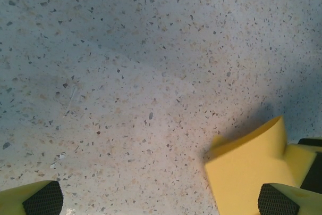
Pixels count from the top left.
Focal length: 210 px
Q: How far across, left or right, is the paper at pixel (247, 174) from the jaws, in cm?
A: 8.3 centimetres to the right, roughly.
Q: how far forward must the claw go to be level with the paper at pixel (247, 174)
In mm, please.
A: About 82 millimetres.
